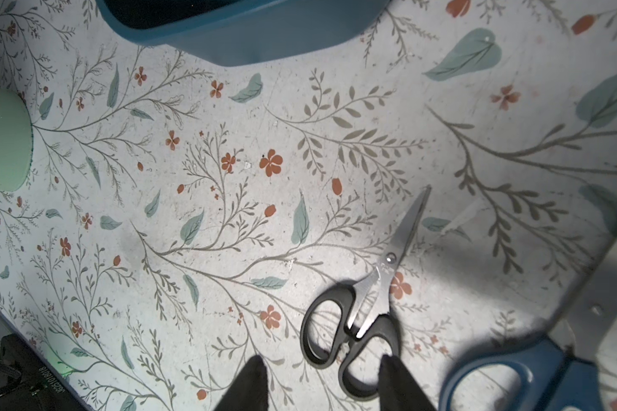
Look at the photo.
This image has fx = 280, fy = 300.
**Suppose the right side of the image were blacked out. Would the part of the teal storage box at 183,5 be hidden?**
No

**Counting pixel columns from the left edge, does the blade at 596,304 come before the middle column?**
No

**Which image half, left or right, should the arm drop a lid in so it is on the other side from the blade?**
Left

